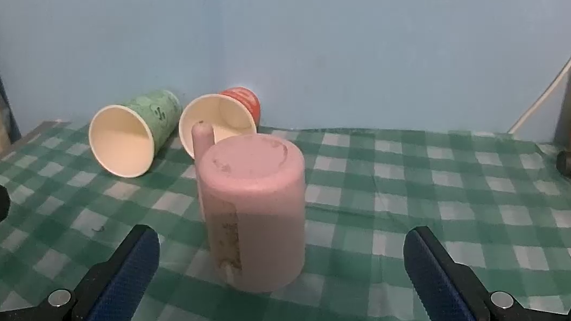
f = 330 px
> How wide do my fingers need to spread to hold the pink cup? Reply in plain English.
It measures about 65 mm.
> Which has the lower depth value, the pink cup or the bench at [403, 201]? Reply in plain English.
The pink cup is nearer.
